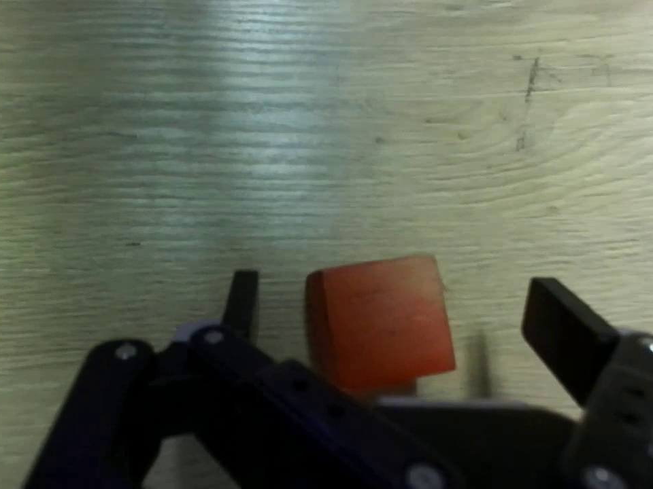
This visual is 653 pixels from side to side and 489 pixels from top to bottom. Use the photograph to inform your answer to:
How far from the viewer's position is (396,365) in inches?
7.17

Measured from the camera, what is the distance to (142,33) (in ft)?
0.690

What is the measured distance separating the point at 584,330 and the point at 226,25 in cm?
18.1

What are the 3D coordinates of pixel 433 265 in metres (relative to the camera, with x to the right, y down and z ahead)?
(0.039, 0.008, 0.188)

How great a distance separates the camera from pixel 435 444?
0.090 meters

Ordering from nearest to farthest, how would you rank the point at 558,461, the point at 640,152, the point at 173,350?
the point at 558,461 < the point at 173,350 < the point at 640,152

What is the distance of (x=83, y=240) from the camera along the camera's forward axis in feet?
0.643

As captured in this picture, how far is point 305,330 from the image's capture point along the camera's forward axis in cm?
20.6

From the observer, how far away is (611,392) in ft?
0.316

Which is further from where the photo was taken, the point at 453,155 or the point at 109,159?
the point at 453,155

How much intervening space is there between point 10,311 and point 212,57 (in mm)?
134

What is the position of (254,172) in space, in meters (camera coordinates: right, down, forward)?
(-0.031, -0.031, 0.210)

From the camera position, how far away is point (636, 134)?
0.241 m

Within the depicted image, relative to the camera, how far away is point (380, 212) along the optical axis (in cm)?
21.7

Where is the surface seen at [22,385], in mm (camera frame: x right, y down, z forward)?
(-118, 55, 186)

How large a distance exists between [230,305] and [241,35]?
13.6 cm

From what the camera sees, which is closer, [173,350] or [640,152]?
[173,350]

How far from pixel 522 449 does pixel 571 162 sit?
7.03 inches

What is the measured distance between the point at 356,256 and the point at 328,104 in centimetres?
6.7

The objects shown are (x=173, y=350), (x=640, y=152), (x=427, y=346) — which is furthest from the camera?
(x=640, y=152)

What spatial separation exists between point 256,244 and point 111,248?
59mm

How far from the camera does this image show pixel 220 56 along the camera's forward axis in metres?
0.214

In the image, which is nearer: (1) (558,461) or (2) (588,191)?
(1) (558,461)
